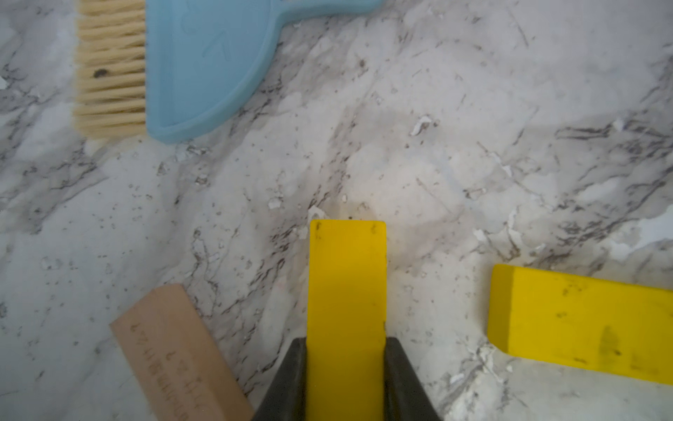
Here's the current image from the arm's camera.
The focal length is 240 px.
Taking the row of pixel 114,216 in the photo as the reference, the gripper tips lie below it.
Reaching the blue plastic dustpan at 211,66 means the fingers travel 6.3 cm to the left, 9.7 cm up and 7.1 cm forward.
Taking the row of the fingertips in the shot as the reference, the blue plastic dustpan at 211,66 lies above it.
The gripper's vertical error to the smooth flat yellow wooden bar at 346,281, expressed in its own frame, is 2.9 cm up.
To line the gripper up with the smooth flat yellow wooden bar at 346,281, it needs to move 0.2 cm to the right.
